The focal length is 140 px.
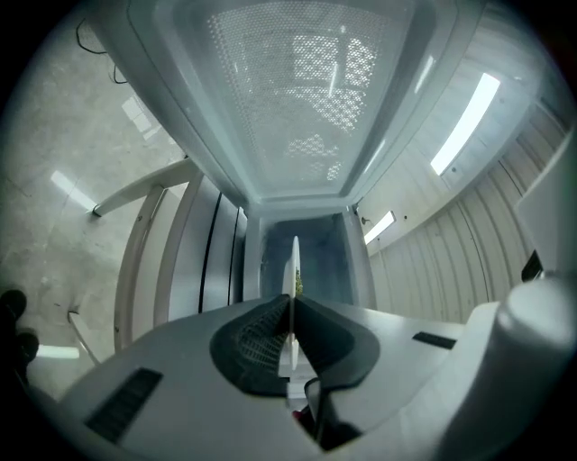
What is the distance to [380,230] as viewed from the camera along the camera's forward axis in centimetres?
151.8

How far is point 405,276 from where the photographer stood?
1.33 metres

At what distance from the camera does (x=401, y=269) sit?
140.5 cm

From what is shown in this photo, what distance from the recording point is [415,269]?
1.19 metres

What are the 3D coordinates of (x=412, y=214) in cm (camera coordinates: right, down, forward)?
(140.9, -14.8, 126.0)

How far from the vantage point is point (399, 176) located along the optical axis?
139.1cm

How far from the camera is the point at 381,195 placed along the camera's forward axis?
1.79 m

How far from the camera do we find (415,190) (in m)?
1.19

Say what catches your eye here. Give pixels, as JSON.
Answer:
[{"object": "green food", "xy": [298, 286]}, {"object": "microwave", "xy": [306, 243]}, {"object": "thin plate", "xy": [294, 266]}]

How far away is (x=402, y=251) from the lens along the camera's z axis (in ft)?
4.61

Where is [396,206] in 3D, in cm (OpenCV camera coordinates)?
(139.4, -27.6, 152.5)
